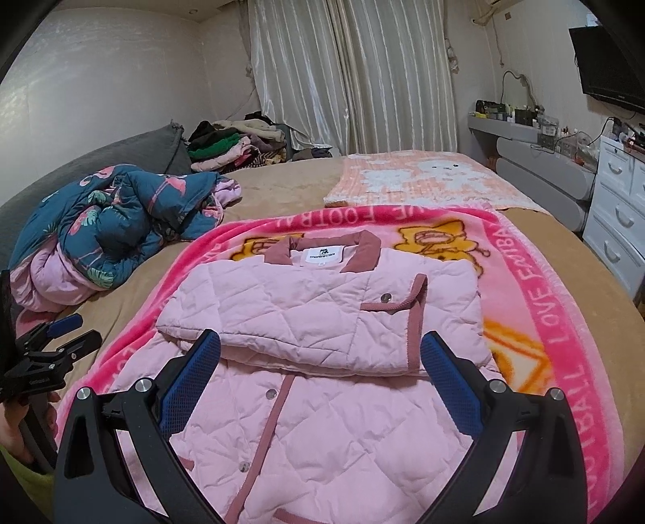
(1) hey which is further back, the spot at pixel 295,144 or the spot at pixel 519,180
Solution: The spot at pixel 295,144.
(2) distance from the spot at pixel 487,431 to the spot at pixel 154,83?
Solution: About 9.0 ft.
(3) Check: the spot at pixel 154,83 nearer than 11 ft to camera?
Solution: Yes.
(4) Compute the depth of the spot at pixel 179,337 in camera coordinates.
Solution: About 1.1 ft.
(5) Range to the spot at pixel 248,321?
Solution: About 1.0 ft.
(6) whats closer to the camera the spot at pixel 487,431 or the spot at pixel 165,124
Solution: The spot at pixel 487,431.
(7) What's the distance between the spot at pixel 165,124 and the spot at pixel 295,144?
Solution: About 4.6 ft.
